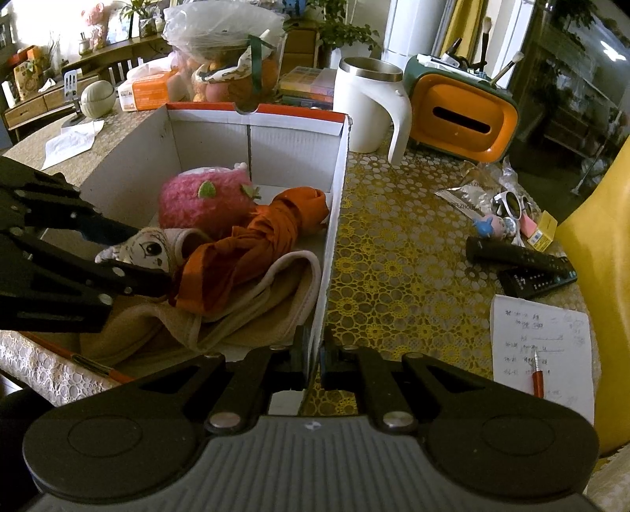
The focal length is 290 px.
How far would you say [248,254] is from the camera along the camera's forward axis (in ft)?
0.687

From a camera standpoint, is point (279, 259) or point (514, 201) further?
point (514, 201)

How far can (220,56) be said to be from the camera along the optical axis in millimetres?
395

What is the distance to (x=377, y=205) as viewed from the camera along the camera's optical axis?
34.5 centimetres

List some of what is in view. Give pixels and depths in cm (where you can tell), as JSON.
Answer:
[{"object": "pink fuzzy ball toy", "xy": [201, 197], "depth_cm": 21.5}, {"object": "orange tissue holder", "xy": [461, 114], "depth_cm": 36.3}, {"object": "yellow lace tablecloth", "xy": [393, 255]}, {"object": "white cardboard box", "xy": [338, 189]}, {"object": "small cartoon-face doll", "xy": [146, 248], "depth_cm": 17.2}, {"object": "white mug", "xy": [366, 106], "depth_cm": 34.2}]

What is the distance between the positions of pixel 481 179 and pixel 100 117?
745 millimetres

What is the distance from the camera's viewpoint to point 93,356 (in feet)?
0.551

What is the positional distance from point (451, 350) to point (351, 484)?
23.8cm

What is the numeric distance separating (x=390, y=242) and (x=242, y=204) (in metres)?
0.163

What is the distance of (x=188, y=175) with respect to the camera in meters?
0.224

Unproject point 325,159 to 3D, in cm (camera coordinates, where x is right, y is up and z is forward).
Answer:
(1.3, 11.0, 30.1)

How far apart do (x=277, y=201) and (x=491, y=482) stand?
0.245 m

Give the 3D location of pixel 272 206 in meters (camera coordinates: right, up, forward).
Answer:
(-0.034, 0.046, 0.242)

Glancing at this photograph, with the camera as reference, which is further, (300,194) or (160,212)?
(300,194)

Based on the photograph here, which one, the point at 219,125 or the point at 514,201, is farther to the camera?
the point at 514,201

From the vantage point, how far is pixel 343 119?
10.19 inches

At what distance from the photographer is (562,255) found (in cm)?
32.6

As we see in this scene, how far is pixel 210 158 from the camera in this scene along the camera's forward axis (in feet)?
1.029
